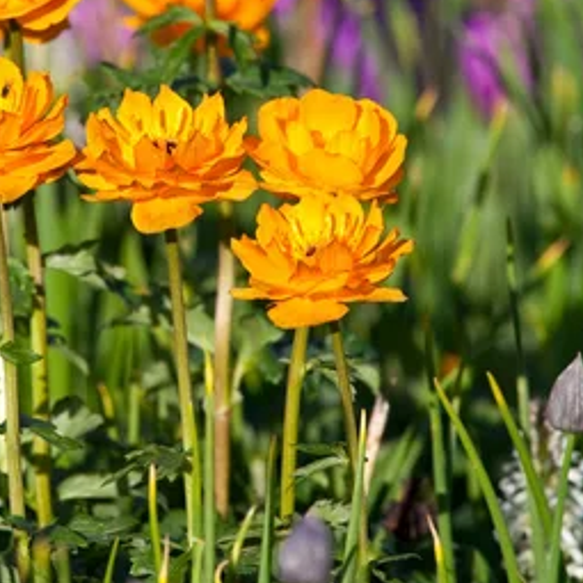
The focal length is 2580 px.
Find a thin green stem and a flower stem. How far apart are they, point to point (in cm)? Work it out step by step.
Thin green stem: pixel (184, 376), depth ≈ 71.3 cm
Flower stem: pixel (291, 465), depth ≈ 70.8 cm
Gap in the image plane ≈ 3.8 cm
Depth gap = 71.3 − 70.8 = 0.5 cm
Total distance = √(gap in the image plane² + depth gap²) = √(3.8² + 0.5²) = 3.8 cm
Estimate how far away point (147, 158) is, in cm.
66.0
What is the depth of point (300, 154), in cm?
68.2
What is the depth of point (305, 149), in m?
0.684
